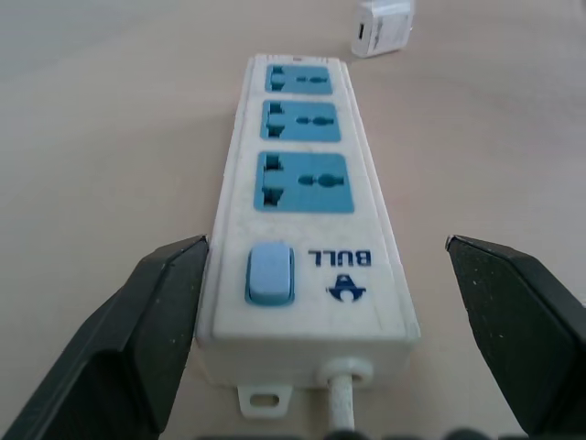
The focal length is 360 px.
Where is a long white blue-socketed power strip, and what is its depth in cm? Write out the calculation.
Pixel: (309, 220)
Endpoints: (210, 251), (383, 203)
Span in the image = √((383 − 210)² + (251 − 203)²) = 180 px
Actual span ≈ 5.7 cm
Distance = focal length × actual span ÷ span in the image = 360 × 5.7 ÷ 180 = 11.4 cm
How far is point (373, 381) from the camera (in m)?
0.10
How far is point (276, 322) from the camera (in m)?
0.09
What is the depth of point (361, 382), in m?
0.10
